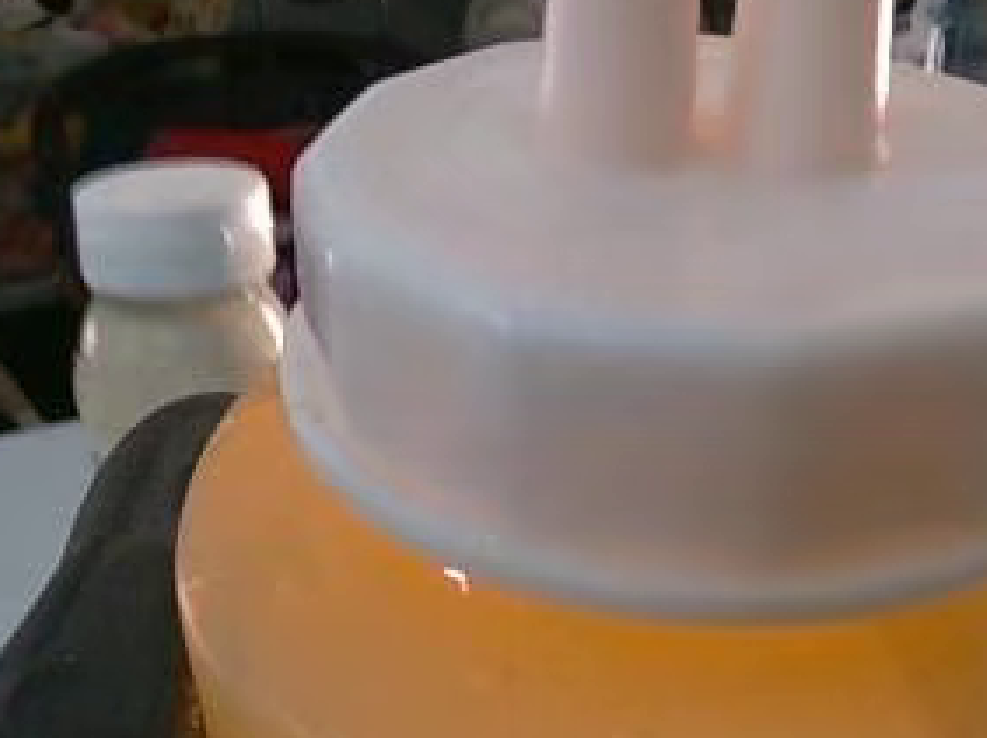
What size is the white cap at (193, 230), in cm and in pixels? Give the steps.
Real size ≈ 4.0 cm
Endpoints: (78, 230), (271, 230)
Size in the image = 271 - 78 = 193 px
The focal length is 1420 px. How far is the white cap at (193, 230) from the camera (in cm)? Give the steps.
Distance = focal length · real size / size in the image = 1420 · 4.0 / 193 = 29.4 cm
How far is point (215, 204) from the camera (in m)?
0.285
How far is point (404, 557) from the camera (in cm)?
6.1
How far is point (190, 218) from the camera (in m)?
0.279
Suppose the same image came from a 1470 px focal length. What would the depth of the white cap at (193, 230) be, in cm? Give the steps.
Distance = focal length · real size / size in the image = 1470 · 4.0 / 193 = 30.5 cm
